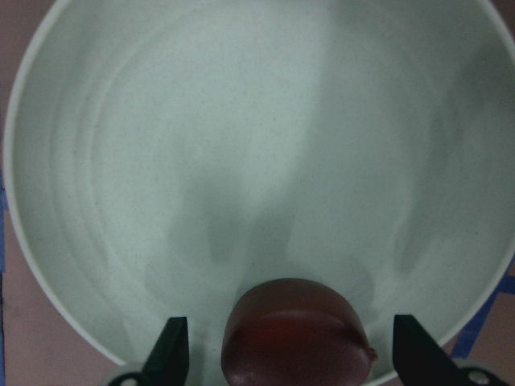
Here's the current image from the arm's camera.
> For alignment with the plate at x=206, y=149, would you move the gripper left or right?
Hmm, left.
